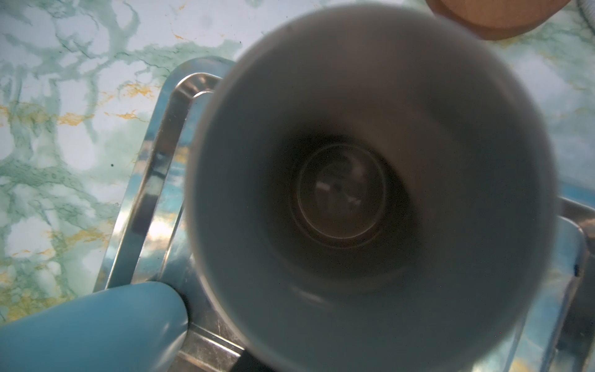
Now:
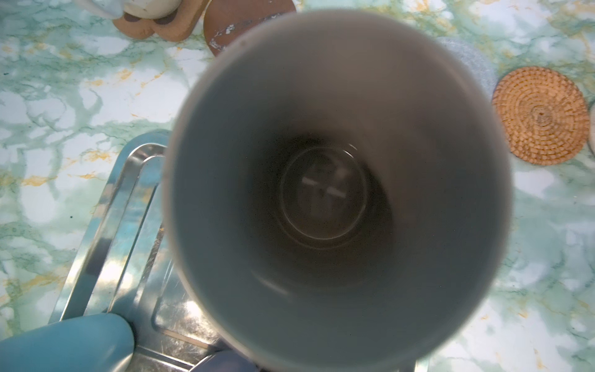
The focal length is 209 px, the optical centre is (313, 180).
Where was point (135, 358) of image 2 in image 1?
[189, 336]
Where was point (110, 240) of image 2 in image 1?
[156, 196]
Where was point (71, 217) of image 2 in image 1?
[111, 165]
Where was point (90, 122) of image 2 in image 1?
[126, 46]
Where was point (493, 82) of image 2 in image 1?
out of view
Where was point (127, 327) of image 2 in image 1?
[179, 300]
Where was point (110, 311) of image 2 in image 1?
[159, 279]
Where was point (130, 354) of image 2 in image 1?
[184, 332]
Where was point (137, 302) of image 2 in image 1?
[188, 272]
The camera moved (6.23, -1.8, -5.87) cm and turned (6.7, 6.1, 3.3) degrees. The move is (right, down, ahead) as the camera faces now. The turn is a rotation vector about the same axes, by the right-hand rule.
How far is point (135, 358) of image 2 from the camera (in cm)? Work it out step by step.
Same point in image 1: (189, 336)
Lens distortion: small, but non-square pixels can throw off triangulation
Estimated depth ≈ 20.0 cm
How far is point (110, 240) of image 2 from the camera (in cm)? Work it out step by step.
Same point in image 1: (156, 196)
Lens distortion: small
Without the rotation = (156, 196) rotated by (-6.7, -6.1, -3.3) degrees = (116, 234)
Shift in x = 116 - 110 = 6 px, too small to triangulate
Estimated depth ≈ 21.4 cm
